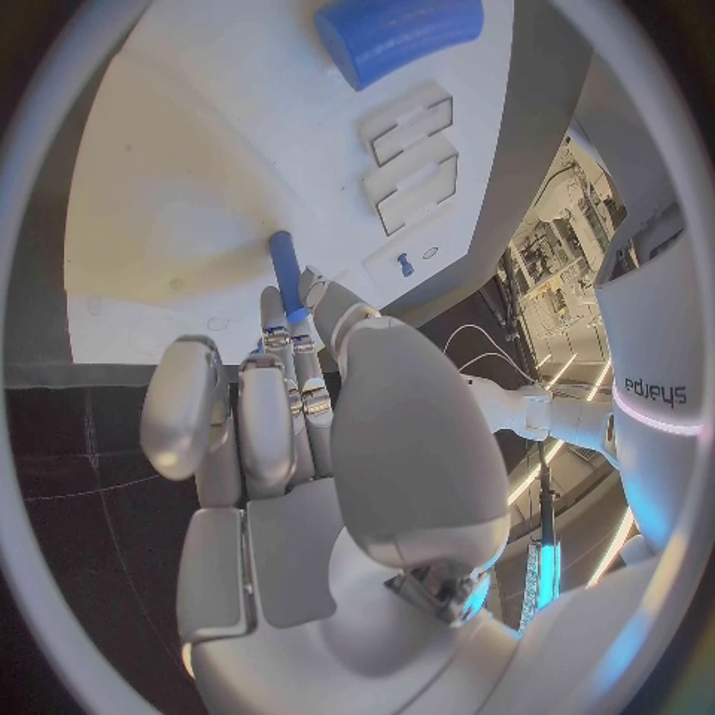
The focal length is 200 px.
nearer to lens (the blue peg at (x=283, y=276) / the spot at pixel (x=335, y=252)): the blue peg at (x=283, y=276)
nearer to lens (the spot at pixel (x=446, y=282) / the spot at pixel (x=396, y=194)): the spot at pixel (x=396, y=194)
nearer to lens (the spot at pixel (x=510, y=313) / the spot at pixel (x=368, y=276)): the spot at pixel (x=368, y=276)
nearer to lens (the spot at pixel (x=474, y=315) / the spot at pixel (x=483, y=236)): the spot at pixel (x=483, y=236)
